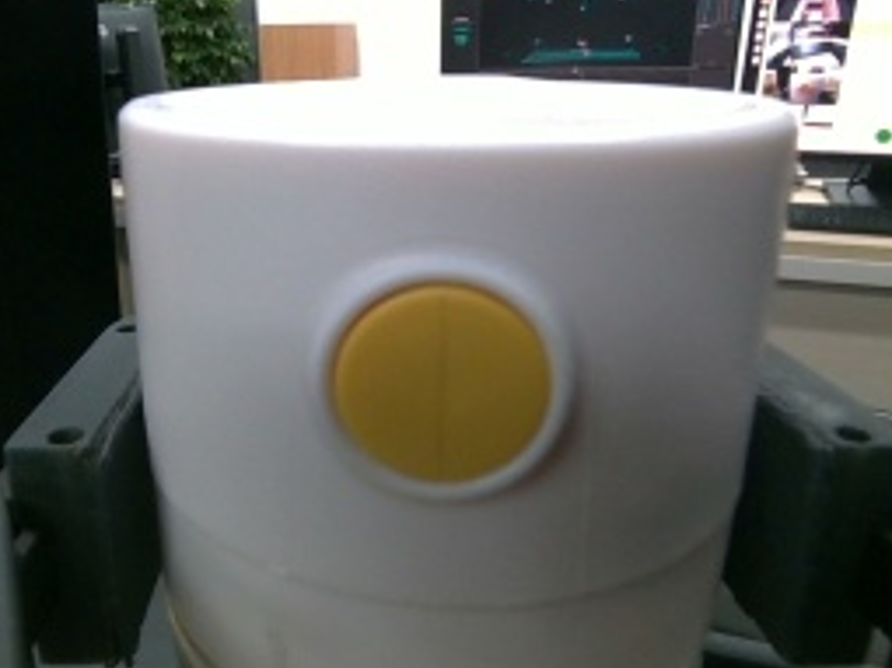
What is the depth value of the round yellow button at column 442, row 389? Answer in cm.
That's 5.8 cm.
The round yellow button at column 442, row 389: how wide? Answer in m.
Something like 0.017 m.
